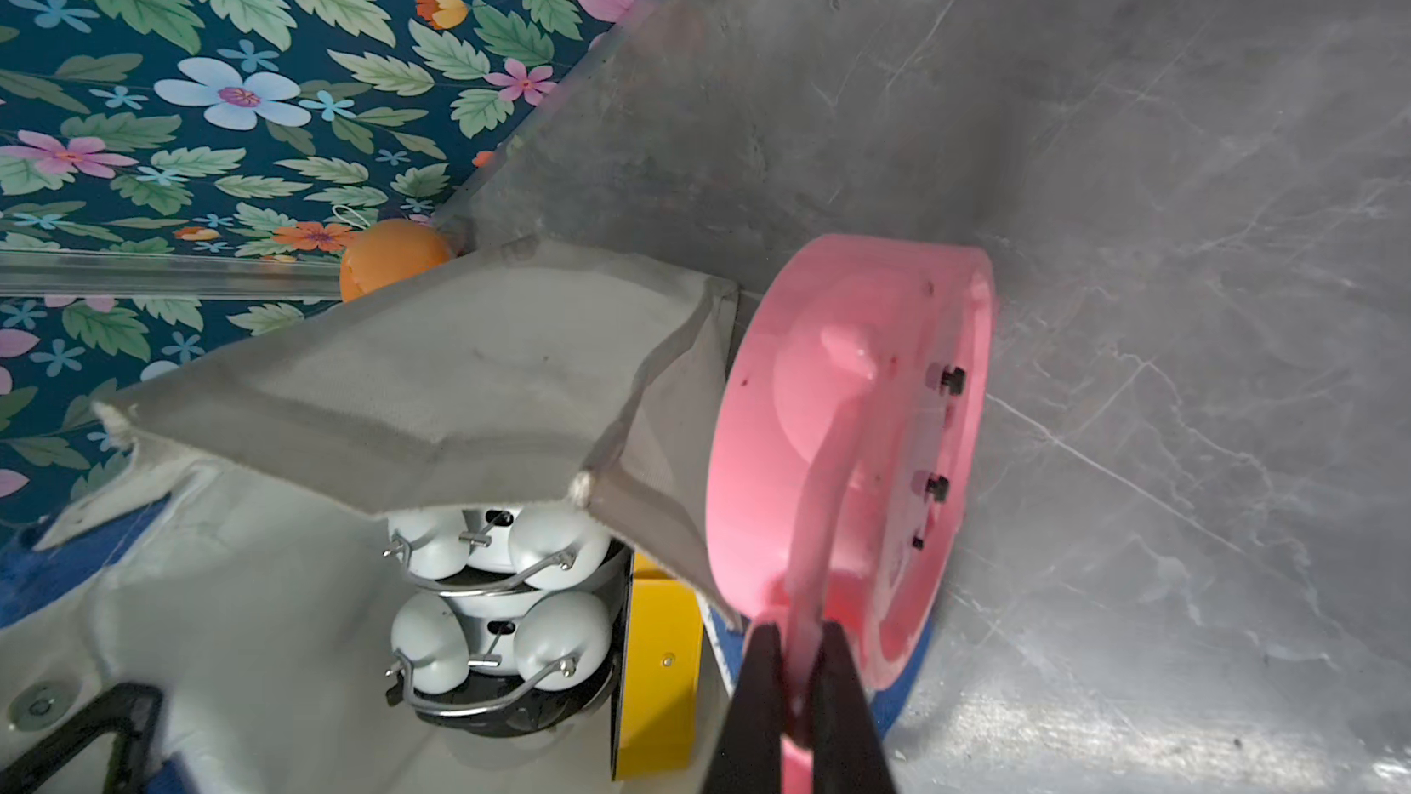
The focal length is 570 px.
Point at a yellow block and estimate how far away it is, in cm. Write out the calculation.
Position in the image: (660, 674)
Edge pixels: (625, 667), (699, 673)
Span in the image = √((699 − 625)² + (673 − 667)²) = 74 px
Physical span ≈ 3.9 cm
Distance from the camera = focal length × physical span ÷ span in the image = 570 × 3.9 ÷ 74 = 30.0 cm
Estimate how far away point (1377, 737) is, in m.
0.200
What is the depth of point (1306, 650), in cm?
21.1
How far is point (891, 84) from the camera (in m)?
0.309
